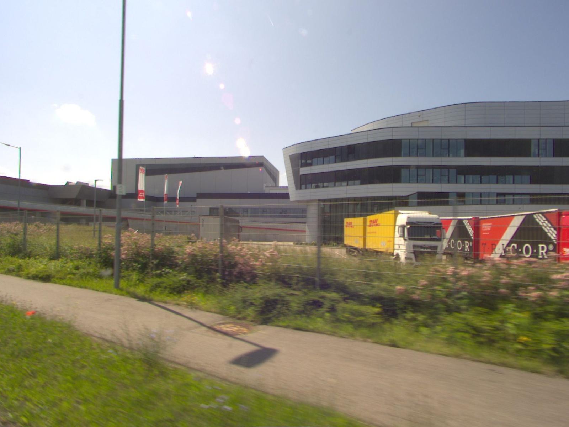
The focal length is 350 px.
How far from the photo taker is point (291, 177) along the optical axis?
2708 inches

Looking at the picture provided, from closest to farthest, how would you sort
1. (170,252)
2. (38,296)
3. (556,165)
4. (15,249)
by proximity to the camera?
(38,296), (170,252), (15,249), (556,165)

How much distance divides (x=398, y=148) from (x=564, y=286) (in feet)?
177

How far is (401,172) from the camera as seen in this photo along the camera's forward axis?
55569mm

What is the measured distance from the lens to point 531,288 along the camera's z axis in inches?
217

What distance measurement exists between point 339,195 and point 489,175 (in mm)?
23405

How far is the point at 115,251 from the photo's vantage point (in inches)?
415

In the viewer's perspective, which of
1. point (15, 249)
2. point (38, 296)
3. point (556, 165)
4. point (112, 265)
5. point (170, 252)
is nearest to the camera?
point (38, 296)

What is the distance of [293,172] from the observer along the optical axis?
2687 inches

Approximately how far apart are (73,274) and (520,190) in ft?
201

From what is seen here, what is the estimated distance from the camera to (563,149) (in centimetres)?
5381

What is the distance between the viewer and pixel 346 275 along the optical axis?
21.5ft

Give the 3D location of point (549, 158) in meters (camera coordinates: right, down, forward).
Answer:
(40.48, -8.06, 53.69)

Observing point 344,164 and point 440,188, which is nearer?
point 440,188

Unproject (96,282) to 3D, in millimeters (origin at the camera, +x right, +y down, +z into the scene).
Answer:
(-4842, 1706, 8922)

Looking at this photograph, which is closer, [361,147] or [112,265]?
[112,265]

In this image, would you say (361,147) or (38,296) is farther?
(361,147)

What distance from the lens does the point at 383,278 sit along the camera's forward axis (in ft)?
24.4

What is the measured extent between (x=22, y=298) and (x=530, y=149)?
64794 millimetres

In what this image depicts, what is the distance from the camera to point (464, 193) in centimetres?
5616

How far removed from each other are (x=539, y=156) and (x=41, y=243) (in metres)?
64.0

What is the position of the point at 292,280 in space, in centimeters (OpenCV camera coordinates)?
(16, 132, 710)

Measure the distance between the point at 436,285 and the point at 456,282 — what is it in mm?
664
